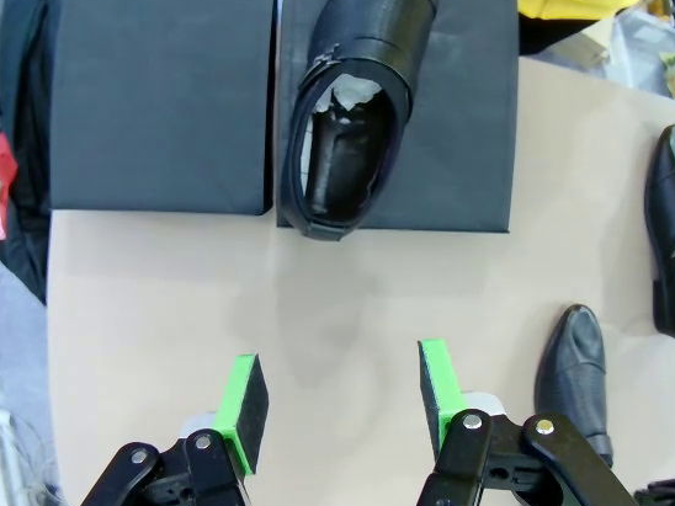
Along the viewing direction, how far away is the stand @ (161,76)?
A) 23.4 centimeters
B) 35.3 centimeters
B
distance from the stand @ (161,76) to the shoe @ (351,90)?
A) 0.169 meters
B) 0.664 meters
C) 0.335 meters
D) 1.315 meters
A
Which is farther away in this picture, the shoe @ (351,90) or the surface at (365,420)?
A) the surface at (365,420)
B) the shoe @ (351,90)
A
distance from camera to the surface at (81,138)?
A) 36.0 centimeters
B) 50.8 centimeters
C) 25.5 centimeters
A
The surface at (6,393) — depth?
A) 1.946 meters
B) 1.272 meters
B
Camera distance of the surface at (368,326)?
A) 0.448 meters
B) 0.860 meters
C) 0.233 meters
A
